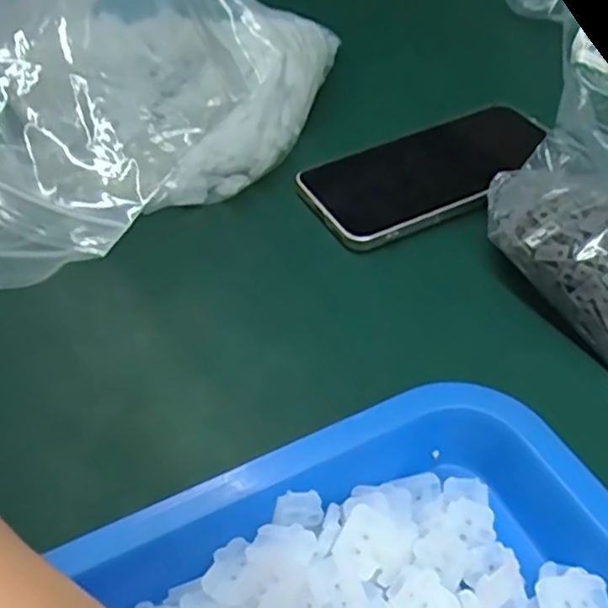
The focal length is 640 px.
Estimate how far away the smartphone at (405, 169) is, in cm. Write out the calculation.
Edge pixels: (315, 213), (545, 133)
Actual size across the view ~ 14.0 cm
Size in the image = sqrt((545 - 315)**2 + (213 - 133)**2) = 244 px
Depth = focal length * actual size / size in the image = 640 * 14.0 / 244 = 36.7 cm
